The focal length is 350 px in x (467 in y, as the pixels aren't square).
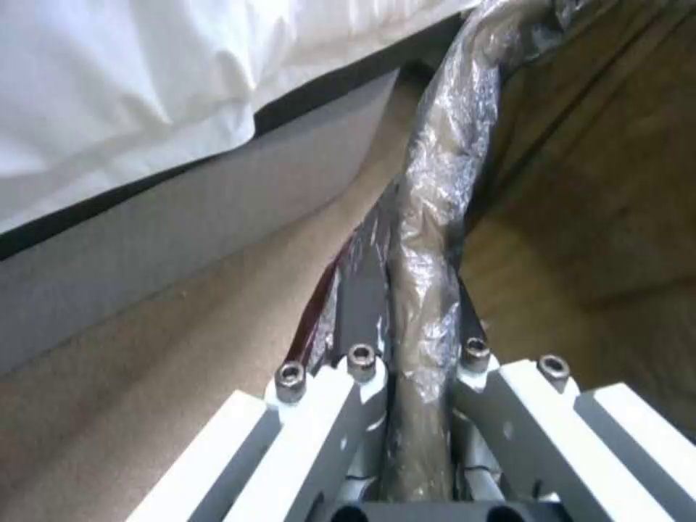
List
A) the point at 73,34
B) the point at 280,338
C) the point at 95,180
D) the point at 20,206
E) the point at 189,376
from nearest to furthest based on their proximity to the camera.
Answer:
the point at 73,34 < the point at 20,206 < the point at 95,180 < the point at 189,376 < the point at 280,338

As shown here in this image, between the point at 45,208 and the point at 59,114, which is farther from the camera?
the point at 45,208

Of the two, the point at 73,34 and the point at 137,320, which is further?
the point at 137,320

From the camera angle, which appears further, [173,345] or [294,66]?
[173,345]

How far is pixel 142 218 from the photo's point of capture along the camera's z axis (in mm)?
399

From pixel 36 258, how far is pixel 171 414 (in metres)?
0.185

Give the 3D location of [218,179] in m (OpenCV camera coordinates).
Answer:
(-0.170, -0.084, 0.468)

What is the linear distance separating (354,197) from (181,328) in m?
0.470

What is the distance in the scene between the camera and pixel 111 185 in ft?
0.875

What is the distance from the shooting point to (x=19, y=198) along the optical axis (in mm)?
210

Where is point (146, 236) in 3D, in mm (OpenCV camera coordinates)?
(-238, -24, 419)

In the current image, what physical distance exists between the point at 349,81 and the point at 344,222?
0.237 meters

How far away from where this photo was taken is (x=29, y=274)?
0.324 meters

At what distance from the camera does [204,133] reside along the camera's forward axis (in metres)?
0.302

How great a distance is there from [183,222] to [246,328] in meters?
0.147

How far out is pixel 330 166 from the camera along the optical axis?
27.90 inches

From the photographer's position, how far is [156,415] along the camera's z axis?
41.2cm

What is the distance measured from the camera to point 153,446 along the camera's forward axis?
39.2cm

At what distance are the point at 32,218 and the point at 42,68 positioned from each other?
3.69 inches

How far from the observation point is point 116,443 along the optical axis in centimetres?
38.2

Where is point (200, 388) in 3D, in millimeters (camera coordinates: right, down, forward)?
(-186, 119, 449)

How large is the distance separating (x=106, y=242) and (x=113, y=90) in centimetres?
20.7

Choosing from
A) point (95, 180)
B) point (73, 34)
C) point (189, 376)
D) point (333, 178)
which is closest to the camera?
point (73, 34)
